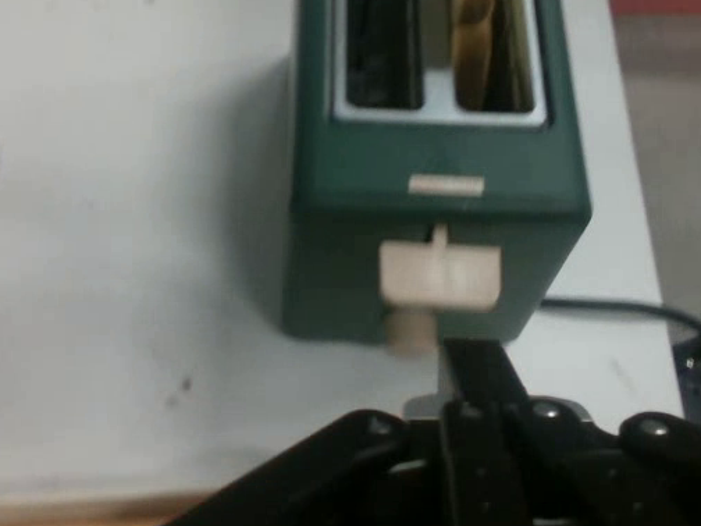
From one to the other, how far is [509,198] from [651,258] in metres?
0.215

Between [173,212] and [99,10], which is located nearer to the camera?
[173,212]

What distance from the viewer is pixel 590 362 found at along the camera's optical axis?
1.619 feet

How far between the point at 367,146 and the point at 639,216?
0.833 feet

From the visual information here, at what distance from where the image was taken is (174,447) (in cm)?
45.6

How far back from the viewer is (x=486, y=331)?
46.4cm

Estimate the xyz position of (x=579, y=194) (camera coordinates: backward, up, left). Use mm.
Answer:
(-351, 29, -95)

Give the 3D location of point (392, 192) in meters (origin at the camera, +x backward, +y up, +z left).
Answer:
(-0.349, 0.029, -0.018)

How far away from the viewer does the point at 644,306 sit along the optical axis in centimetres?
51.0

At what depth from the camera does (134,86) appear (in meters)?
0.556

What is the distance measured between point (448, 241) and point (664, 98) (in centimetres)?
117.7

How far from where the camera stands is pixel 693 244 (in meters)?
1.291

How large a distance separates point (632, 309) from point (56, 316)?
0.338 m

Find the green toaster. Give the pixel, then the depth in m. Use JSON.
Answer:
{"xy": [437, 228], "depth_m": 0.358}

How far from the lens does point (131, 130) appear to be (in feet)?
1.776

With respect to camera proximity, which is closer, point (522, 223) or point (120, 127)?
point (522, 223)

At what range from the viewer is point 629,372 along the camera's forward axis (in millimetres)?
492

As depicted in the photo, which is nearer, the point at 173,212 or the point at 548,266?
the point at 548,266
